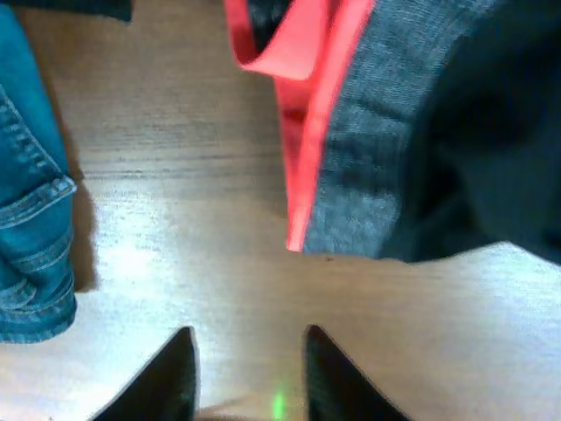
**Question:** I'd like the distance from the camera to point column 42, row 255.
A: 22.5 centimetres
B: 53.2 centimetres
C: 34.6 centimetres
**Answer:** A

**Question:** Report the point-to-point distance between point column 297, row 391 and point column 395, row 345.
A: 10.9 centimetres
B: 7.6 centimetres
**Answer:** A

**Question:** What is the true 3D distance from point column 534, row 387 to point column 42, row 255?
A: 35.9 centimetres
B: 16.9 centimetres
**Answer:** A

**Question:** please estimate depth for point column 84, row 261
A: 27.2 centimetres
B: 13.0 centimetres
C: 3.0 centimetres
D: 6.2 centimetres
**Answer:** A

**Question:** Give the depth of point column 395, row 345 relative to the camera.
A: 28.5 centimetres
B: 8.0 centimetres
C: 12.2 centimetres
D: 18.7 centimetres
**Answer:** A

